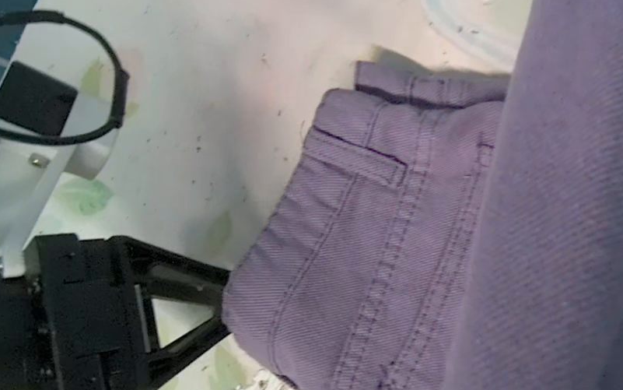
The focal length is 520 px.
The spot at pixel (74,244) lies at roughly 24.5 cm from the camera.
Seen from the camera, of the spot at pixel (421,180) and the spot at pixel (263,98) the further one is the spot at pixel (263,98).
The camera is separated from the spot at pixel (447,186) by 24.5 cm.
